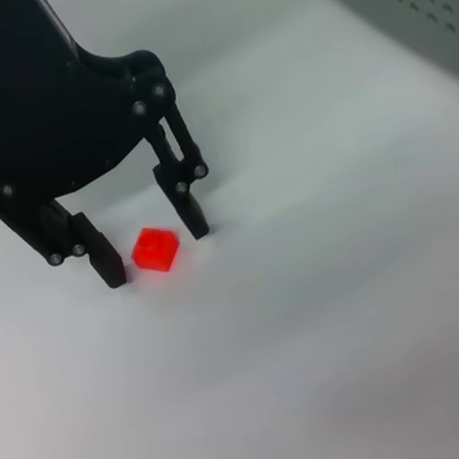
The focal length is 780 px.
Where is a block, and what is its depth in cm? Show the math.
Location: (154, 249)
Edge pixels: (134, 247), (176, 252)
Size in the image = sqrt((176 - 134)^2 + (252 - 247)^2) = 42 px
Real size ≈ 1.9 cm
Distance = focal length * real size / size in the image = 780 * 1.9 / 42 = 35.3 cm
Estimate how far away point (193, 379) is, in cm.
30.6
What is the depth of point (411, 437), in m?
0.264
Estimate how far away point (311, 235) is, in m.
0.326
